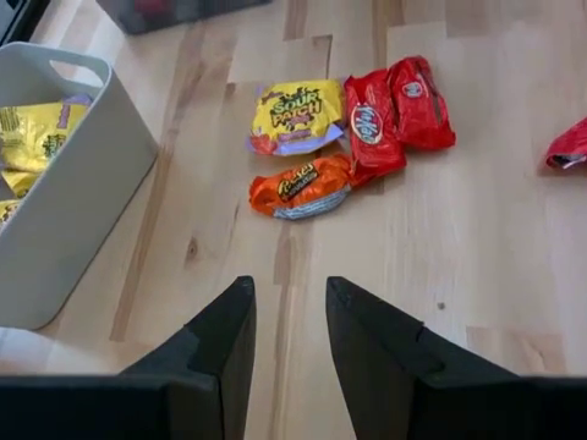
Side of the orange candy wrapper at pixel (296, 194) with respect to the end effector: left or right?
right
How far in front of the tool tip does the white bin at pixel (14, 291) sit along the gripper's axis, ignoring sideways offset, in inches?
4.7 in
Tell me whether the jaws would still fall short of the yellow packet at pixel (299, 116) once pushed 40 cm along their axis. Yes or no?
no
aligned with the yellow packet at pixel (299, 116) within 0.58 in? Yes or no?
no
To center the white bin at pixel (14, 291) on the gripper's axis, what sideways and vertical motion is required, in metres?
0.161 m left, then 0.068 m down
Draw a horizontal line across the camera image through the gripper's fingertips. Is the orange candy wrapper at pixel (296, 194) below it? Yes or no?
no
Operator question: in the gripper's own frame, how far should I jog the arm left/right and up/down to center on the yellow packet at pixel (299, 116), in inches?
0.8 in right, then 1.2 in up
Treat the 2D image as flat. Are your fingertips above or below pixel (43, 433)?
above
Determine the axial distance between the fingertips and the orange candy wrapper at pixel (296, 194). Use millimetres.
152 mm
